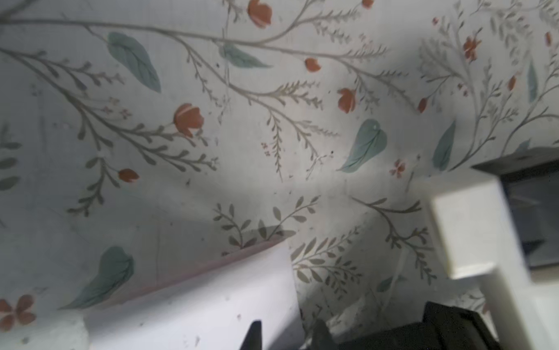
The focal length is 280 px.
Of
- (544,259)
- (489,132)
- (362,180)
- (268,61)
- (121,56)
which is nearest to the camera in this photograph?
(544,259)

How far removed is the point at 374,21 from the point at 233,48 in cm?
7.7

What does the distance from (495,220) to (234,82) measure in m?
0.106

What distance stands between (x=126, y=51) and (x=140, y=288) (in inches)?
3.39

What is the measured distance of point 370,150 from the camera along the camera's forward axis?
149 millimetres

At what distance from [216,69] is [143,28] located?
2.9 cm

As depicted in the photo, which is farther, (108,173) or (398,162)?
(398,162)

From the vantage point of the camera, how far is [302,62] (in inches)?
5.12

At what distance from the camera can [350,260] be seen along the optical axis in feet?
0.493

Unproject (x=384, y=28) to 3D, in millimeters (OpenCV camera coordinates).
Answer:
(56, -72, 145)

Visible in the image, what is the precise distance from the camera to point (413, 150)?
6.30 inches

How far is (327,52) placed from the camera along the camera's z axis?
13.4cm

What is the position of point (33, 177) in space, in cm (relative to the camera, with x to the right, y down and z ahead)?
(-8.5, 0.1, 9.8)

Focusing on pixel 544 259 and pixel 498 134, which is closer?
pixel 544 259

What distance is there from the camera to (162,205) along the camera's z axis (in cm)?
11.4

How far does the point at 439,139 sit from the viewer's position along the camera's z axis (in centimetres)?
16.6

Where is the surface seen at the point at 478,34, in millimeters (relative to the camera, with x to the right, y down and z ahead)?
(125, -82, 171)

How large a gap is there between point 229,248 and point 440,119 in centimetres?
14.1

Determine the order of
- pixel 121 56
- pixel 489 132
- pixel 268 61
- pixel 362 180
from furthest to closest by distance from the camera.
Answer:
pixel 489 132
pixel 362 180
pixel 268 61
pixel 121 56

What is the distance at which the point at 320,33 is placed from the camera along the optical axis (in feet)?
0.434

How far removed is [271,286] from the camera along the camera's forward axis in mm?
134

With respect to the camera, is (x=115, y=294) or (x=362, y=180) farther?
(x=362, y=180)

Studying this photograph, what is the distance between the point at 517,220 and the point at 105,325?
0.149 meters
